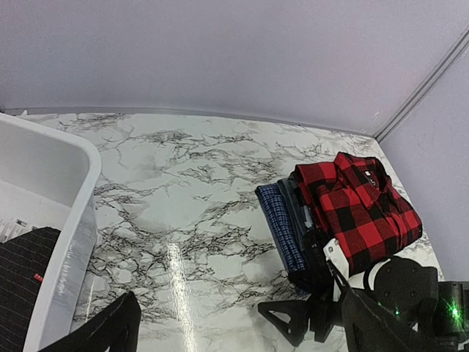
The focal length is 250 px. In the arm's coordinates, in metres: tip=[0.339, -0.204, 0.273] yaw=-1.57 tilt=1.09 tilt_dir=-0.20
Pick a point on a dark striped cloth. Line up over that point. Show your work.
Dark striped cloth: at (33, 242)
Where the gripper would land: (176, 326)
Offset right in the image ≈ -0.199 m
Offset up in the image ≈ 0.062 m
Image right, in the arm's axes = (cos(yaw), sin(yaw)) = (cos(-1.57), sin(-1.57)) = (0.001, -1.000)
Image up, in the arm's axes = (-sin(yaw), cos(yaw)) = (1.000, 0.001)
Move = offset right × image right + offset up × image up = -0.199 × (0.001, -1.000) + 0.062 × (1.000, 0.001) = (0.062, 0.199) m
Goal = tip + move = (0.339, -0.204) + (0.062, 0.199) = (0.401, -0.005) m
Distance to move = √(0.062² + 0.199²) = 0.208 m
Lined up before the move (within 0.02 m)? 0.208 ≥ 0.02, so no
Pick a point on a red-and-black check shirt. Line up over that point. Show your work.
Red-and-black check shirt: at (350, 196)
Where the gripper would land: (176, 326)
Offset right in the image ≈ 0.206 m
Offset up in the image ≈ 0.162 m
Image right, in the arm's axes = (cos(yaw), sin(yaw)) = (cos(-1.57), sin(-1.57)) = (0.001, -1.000)
Image up, in the arm's axes = (-sin(yaw), cos(yaw)) = (1.000, 0.001)
Move = offset right × image right + offset up × image up = 0.206 × (0.001, -1.000) + 0.162 × (1.000, 0.001) = (0.162, -0.206) m
Goal = tip + move = (0.339, -0.204) + (0.162, -0.206) = (0.501, -0.410) m
Distance to move = √(0.162² + (-0.206)²) = 0.262 m
Lined up before the move (within 0.02 m)? 0.262 ≥ 0.02, so no
